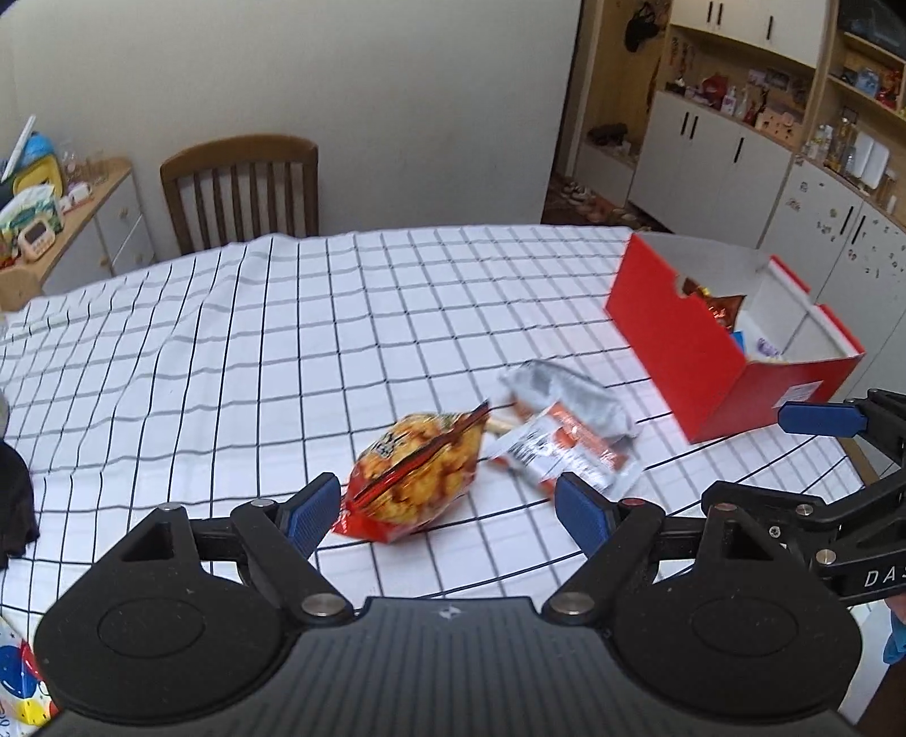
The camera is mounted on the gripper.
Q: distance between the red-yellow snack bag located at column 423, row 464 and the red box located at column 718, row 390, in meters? 0.260
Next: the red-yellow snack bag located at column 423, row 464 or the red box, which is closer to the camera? red-yellow snack bag
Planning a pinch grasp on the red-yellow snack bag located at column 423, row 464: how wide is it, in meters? 0.057
